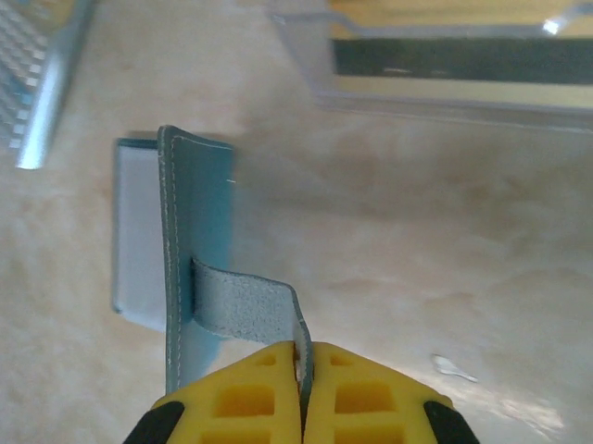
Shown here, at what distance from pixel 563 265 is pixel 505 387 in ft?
0.162

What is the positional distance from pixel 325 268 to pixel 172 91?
0.123 metres

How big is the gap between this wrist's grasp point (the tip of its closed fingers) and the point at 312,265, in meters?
0.073

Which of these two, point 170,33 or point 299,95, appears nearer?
point 299,95

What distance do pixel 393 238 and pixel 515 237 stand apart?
0.140 feet

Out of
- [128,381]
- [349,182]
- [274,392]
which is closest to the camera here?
[274,392]

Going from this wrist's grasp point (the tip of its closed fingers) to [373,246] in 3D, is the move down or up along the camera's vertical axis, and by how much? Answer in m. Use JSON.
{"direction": "up", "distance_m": 0.027}

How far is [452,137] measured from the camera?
0.433ft

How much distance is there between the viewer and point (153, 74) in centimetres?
19.6

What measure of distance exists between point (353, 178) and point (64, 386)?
0.269m

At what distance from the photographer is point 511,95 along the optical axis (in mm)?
114

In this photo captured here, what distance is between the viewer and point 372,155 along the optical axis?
0.479ft

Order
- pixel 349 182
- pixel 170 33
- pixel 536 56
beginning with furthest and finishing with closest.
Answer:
pixel 170 33, pixel 349 182, pixel 536 56

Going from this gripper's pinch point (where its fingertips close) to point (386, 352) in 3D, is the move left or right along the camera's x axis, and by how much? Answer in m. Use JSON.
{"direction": "right", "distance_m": 0.037}

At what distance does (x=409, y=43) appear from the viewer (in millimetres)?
115

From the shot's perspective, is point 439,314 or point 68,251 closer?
point 439,314

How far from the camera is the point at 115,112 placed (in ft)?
0.700

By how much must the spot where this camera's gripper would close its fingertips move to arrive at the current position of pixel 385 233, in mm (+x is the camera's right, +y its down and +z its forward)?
(35, -32, 54)

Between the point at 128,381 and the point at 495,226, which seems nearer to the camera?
the point at 495,226

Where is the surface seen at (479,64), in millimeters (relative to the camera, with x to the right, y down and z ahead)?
(56, -50, 110)

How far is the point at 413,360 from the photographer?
14.7 centimetres

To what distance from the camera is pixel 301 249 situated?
165mm

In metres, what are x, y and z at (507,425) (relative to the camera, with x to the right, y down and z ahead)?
(0.078, 0.074, 0.133)

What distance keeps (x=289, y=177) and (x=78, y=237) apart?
0.166 m

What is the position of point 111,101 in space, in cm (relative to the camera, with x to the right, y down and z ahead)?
(-11.0, -7.4, 21.4)

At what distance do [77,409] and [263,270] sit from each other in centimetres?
20.4

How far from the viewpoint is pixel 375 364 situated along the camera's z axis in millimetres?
78
